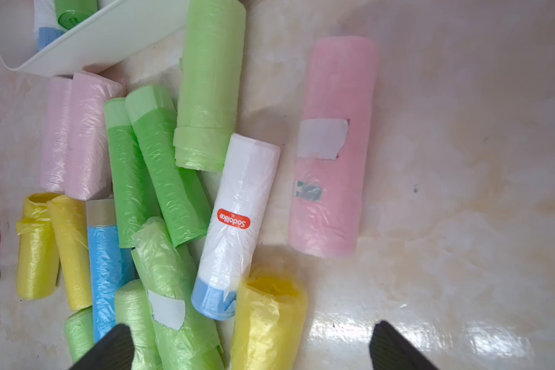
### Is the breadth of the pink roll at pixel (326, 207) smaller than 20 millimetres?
No

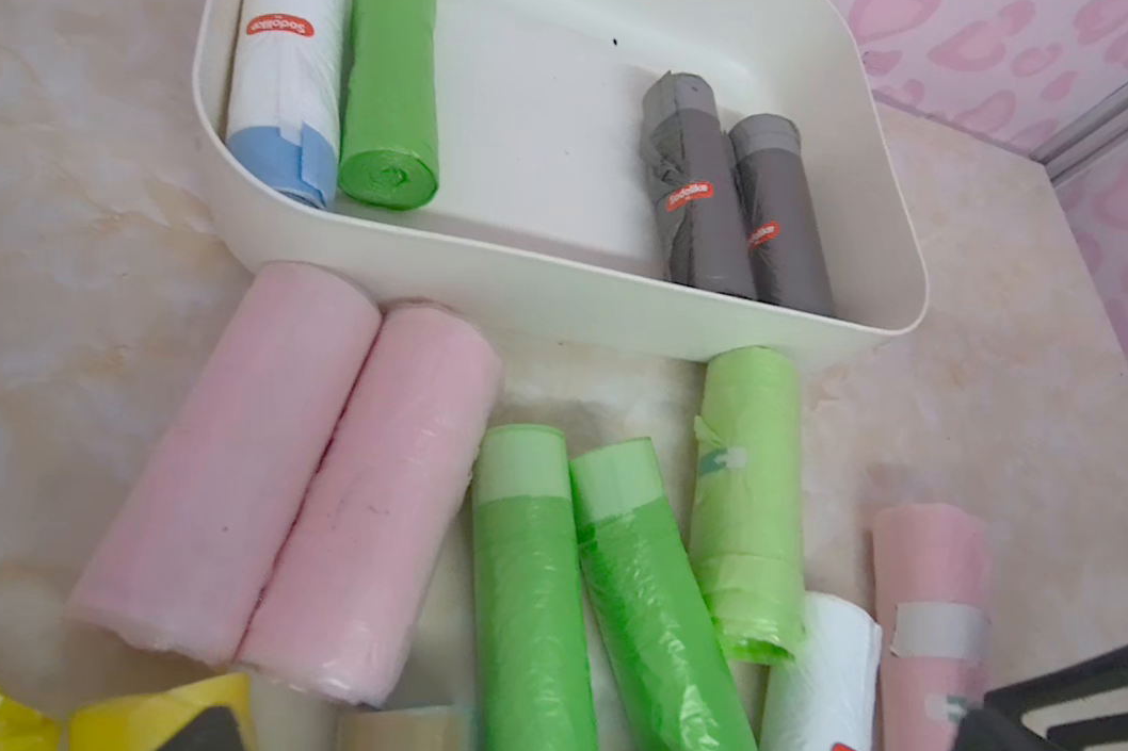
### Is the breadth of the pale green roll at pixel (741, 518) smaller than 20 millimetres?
No

